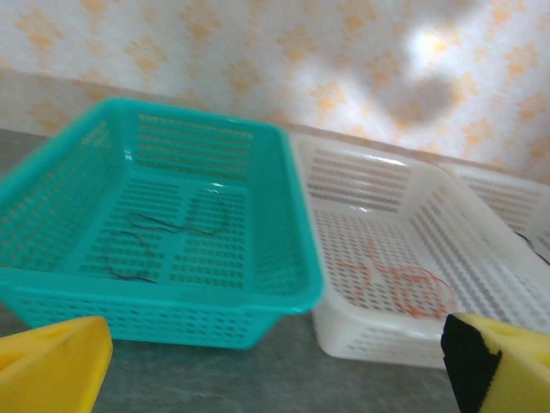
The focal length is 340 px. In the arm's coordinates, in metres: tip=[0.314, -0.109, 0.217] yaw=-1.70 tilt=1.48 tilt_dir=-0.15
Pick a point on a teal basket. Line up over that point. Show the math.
Teal basket: at (157, 219)
Spot straight below the gripper: below the image
Offset right in the image ≈ -0.104 m
Offset up in the image ≈ 0.293 m
Image right, in the arm's axes = (cos(yaw), sin(yaw)) = (cos(-1.70), sin(-1.70)) = (-0.129, -0.992)
Image up, in the arm's axes = (-sin(yaw), cos(yaw)) = (0.992, -0.129)
Move = offset right · image right + offset up · image up = -0.104 · (-0.129, -0.992) + 0.293 · (0.992, -0.129) = (0.304, 0.065) m
New position = tip + move = (0.314, -0.109) + (0.304, 0.065) = (0.618, -0.044) m
Length of the move = √(0.304² + 0.065²) = 0.311 m
Lined up before the move (within 0.02 m)? 0.311 ≥ 0.02, so no
